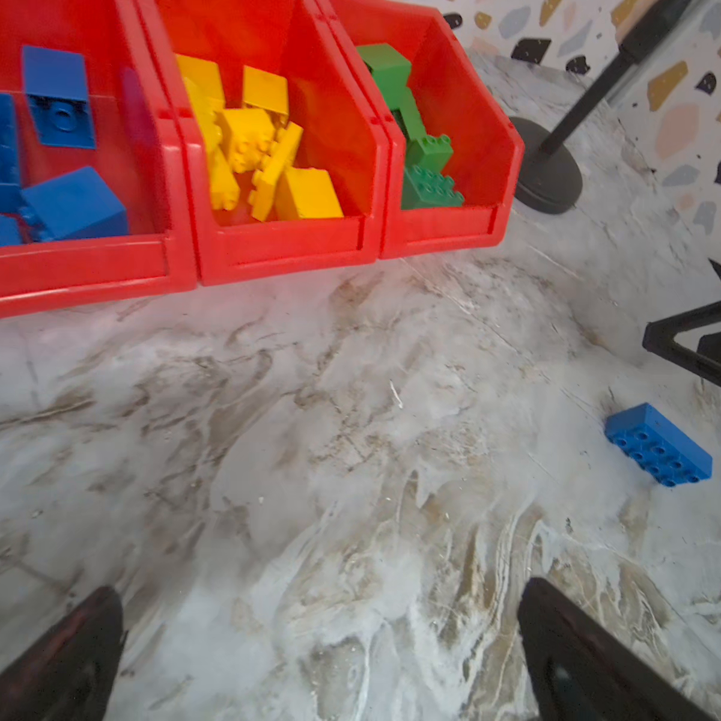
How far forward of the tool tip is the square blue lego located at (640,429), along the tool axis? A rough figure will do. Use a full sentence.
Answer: Projected onto the approach axis, the distance from the fingertips to the square blue lego located at (640,429) comes to 7 inches.
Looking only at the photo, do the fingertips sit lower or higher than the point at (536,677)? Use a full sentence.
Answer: In the photo, the fingertips appear higher than the point at (536,677).
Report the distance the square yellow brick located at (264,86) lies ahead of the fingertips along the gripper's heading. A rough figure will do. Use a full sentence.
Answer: To be level with the square yellow brick located at (264,86), the gripper must still advance 11 inches.
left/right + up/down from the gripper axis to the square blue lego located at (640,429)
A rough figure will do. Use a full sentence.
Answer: To center the square blue lego located at (640,429) on the tool axis, the gripper moves 9 inches right and 3 inches down.
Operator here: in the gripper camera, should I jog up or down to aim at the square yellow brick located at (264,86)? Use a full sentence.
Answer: Aiming the end effector at the square yellow brick located at (264,86) requires, in the camera image, a move up.
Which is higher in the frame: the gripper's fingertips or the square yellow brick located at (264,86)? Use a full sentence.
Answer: The square yellow brick located at (264,86) is higher in the frame.
